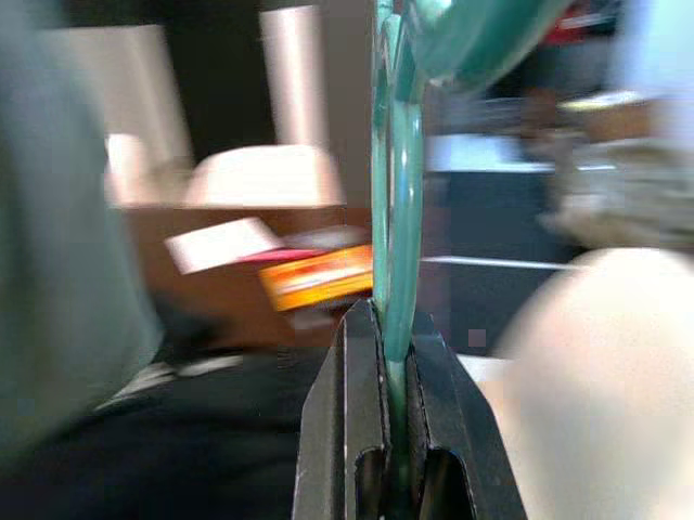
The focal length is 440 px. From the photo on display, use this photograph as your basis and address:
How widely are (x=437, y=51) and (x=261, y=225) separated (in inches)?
26.68

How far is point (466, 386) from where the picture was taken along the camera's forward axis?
2.94 inches

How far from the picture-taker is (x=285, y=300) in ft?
1.572

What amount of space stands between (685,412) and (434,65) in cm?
40.0

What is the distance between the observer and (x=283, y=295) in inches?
19.18

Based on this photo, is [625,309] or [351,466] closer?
[351,466]

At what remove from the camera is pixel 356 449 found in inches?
2.52

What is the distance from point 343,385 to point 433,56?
0.054m

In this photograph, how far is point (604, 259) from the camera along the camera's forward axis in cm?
48.2

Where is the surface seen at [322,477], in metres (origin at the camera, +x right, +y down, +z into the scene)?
(-0.003, 0.031, 0.062)

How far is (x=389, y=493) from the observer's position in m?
0.068

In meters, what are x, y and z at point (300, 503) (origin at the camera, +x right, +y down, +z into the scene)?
(-0.006, 0.035, 0.061)

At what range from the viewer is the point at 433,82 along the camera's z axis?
6.4 cm

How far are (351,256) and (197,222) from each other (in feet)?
1.100

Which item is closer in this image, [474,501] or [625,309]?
[474,501]

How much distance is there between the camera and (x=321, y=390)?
0.077 meters

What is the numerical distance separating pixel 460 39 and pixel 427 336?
0.165 feet

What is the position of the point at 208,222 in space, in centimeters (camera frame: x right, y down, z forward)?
(-23.3, -5.4, 74.8)

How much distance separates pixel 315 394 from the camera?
0.077 meters
